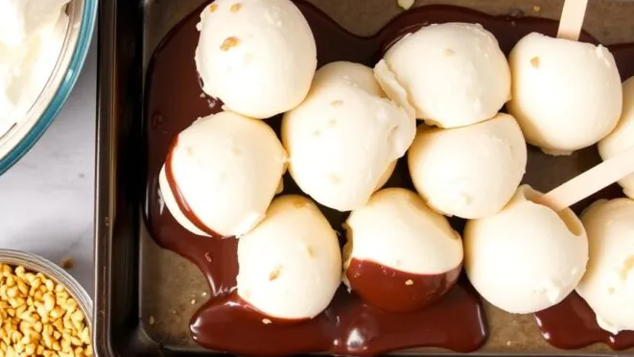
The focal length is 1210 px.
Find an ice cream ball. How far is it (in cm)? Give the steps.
Location: (344, 136)
Edge pixels: (331, 207), (361, 65)
Size in pixels = √((361 − 331)² + (207 − 65)²) = 145 px
Real size ≈ 5.3 cm
Depth = focal length × real size ÷ size in pixels = 1210 × 5.3 ÷ 145 = 44.2 cm
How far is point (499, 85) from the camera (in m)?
0.449
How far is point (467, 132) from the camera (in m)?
0.445
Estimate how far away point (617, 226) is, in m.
0.460
